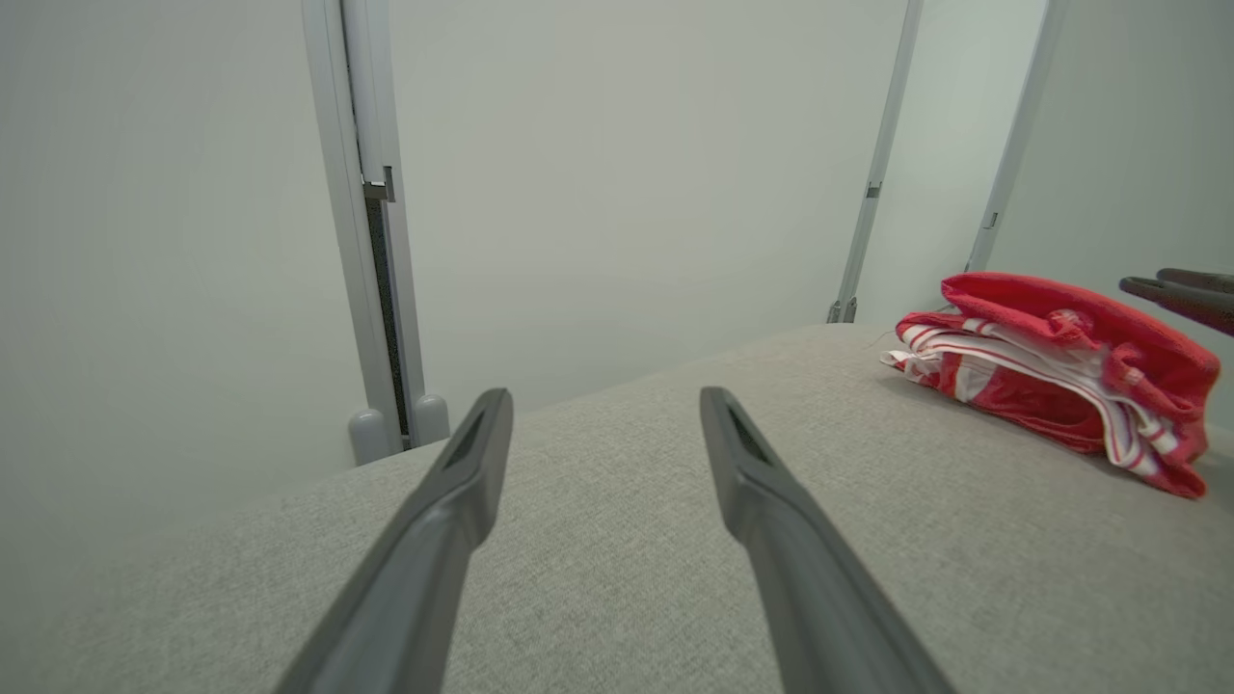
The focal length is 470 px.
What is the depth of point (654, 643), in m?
0.163
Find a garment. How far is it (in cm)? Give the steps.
Location: (1051, 367)
Edge pixels: (1040, 433), (1100, 295)
Size in the image = √((1100 − 1040)² + (433 − 295)²) = 150 px
True size ≈ 9.4 cm
Distance from the camera = focal length × true size / size in the image = 470 × 9.4 / 150 = 29.5 cm
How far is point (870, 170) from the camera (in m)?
1.062
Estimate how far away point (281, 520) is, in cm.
22.5
